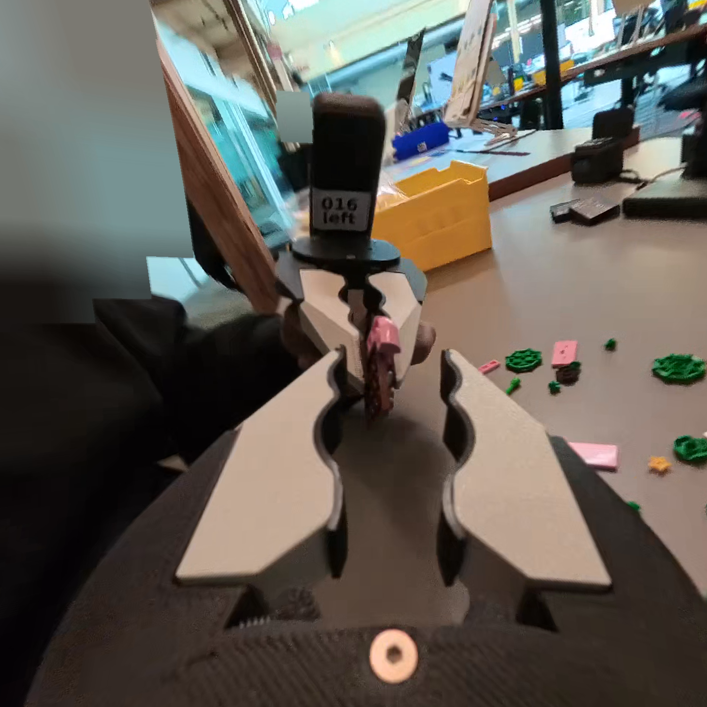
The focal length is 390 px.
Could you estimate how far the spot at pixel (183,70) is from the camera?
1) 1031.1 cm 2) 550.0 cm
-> 2) 550.0 cm
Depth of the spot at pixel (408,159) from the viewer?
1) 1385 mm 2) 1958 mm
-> 2) 1958 mm
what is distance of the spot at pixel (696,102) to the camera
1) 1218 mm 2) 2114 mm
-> 2) 2114 mm
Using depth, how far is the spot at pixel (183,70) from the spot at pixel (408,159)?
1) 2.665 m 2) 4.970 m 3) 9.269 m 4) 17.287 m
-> 2) 4.970 m
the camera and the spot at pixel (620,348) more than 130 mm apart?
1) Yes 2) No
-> 1) Yes
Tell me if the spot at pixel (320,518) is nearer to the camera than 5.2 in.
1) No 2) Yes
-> 2) Yes
